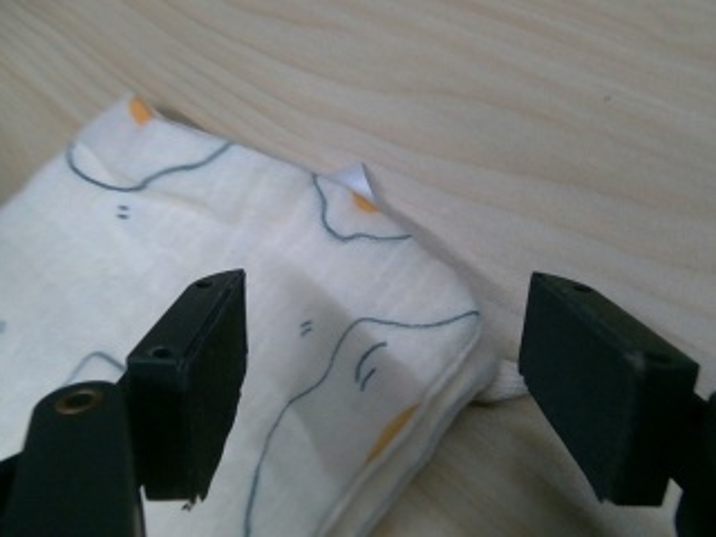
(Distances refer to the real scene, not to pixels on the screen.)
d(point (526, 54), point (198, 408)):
14.5 centimetres
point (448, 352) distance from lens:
10.6 centimetres
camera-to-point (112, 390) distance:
6.2 centimetres
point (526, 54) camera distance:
15.5 centimetres
